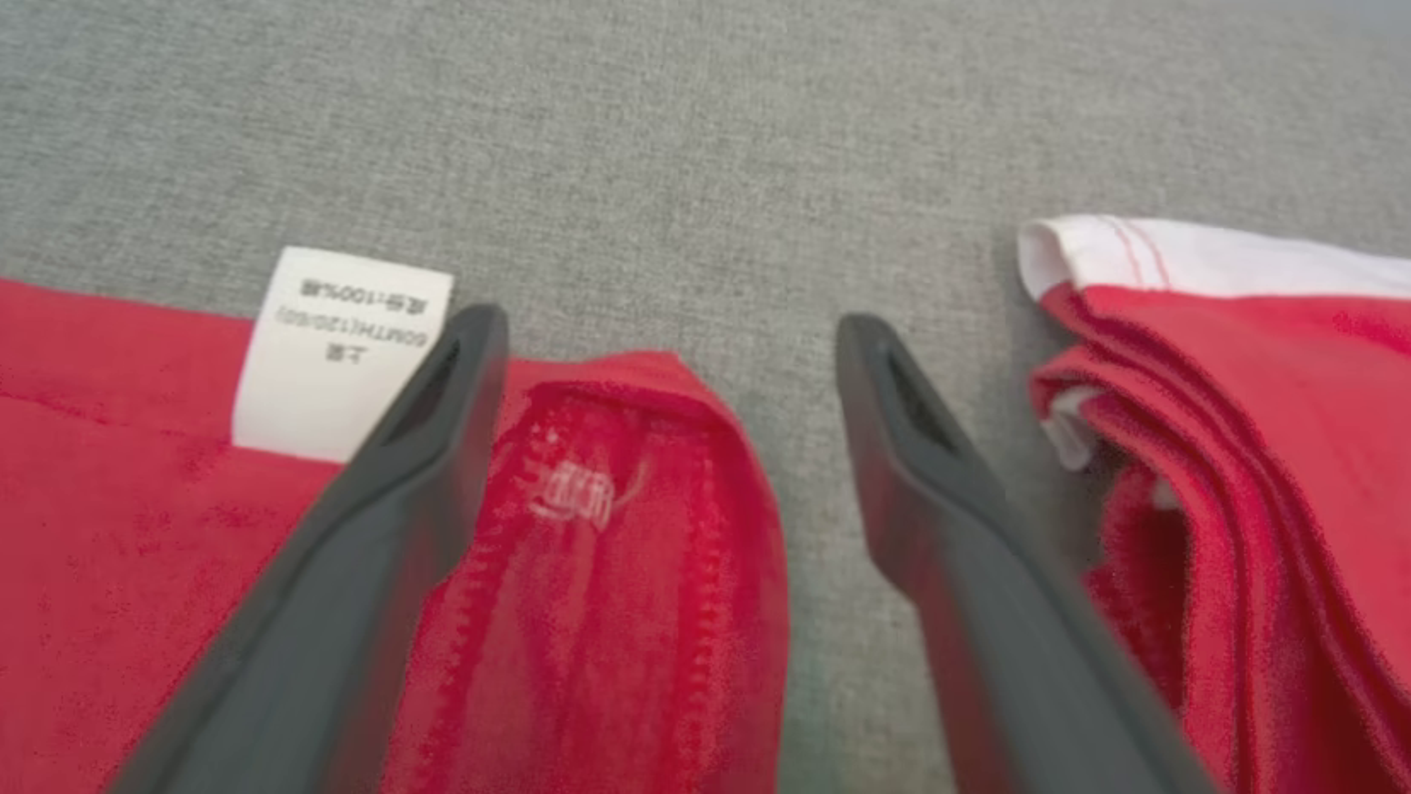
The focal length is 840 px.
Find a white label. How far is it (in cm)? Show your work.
Position in the image: (338, 350)
Opposite edges: (321, 458), (361, 258)
Size in the image = √((361 - 321)² + (458 - 258)²) = 204 px
Real size ≈ 3.2 cm
Distance = focal length × real size / size in the image = 840 × 3.2 / 204 = 13.2 cm
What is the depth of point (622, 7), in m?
0.18
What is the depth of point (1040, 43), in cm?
19.7
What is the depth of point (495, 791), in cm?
10.2
